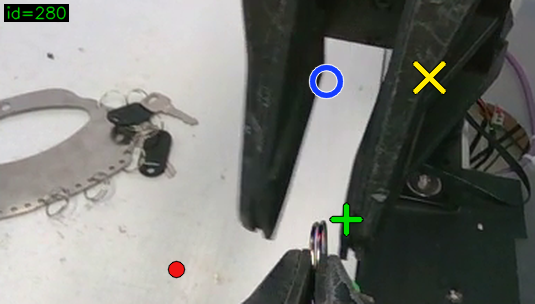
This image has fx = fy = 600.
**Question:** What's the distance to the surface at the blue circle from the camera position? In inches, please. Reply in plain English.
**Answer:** The camera is 23.2 inches from the surface at the blue circle.

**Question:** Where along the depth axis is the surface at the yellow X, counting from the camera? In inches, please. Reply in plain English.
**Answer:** Maybe 5.5 inches.

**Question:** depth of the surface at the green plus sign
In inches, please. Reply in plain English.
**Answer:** 5.7 inches, roughly.

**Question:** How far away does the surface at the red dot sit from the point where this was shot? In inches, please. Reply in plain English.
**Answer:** It's 17.3 inches away.

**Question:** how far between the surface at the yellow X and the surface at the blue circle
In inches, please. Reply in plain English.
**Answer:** I get 17.9 inches.

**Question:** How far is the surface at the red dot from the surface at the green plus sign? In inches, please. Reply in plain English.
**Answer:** Roughly 12.3 inches in a straight line.

